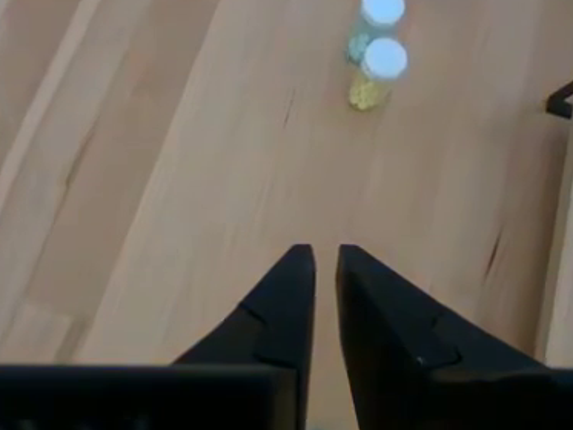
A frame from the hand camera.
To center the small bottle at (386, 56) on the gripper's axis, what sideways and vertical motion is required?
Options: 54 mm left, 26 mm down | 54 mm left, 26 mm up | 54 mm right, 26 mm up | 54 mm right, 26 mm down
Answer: 54 mm right, 26 mm up
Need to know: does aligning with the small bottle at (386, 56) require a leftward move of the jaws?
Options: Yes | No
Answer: No
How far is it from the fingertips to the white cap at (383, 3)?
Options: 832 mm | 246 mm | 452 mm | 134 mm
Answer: 246 mm
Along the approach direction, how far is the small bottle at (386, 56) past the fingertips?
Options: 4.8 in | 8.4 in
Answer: 8.4 in
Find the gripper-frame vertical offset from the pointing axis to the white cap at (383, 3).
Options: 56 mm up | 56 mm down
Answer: 56 mm up
